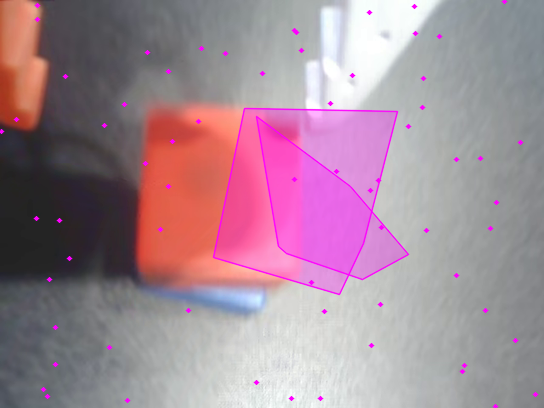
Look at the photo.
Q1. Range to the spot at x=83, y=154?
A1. About 127 millimeters

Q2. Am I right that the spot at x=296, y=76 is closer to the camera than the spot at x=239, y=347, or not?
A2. No

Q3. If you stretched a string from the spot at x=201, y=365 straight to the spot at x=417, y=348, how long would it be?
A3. About 48 millimeters

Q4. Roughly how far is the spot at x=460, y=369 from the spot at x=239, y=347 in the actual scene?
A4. About 51 millimeters

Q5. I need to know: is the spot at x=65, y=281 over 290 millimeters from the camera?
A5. No

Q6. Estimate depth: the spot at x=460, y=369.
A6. About 126 millimeters

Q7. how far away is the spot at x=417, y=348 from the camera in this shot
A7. About 123 millimeters

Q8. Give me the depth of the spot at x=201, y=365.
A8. About 118 millimeters

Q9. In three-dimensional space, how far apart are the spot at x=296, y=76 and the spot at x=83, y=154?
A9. About 56 millimeters

